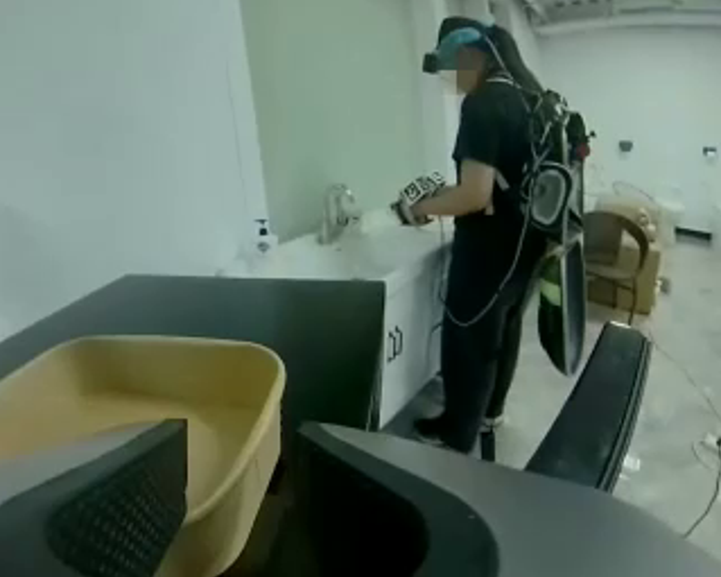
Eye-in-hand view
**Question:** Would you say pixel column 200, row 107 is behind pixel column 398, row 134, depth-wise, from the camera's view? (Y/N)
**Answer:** N

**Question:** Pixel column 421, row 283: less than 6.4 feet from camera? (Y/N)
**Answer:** Y

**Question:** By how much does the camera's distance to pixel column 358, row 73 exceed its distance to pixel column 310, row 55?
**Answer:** Roughly 1 foot

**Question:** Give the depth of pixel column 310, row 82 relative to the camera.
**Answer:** Roughly 4 feet

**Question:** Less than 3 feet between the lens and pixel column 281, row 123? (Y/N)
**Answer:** N

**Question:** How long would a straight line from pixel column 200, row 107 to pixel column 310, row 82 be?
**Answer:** Roughly 2 feet

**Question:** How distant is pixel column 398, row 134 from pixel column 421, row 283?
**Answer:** Roughly 4 feet

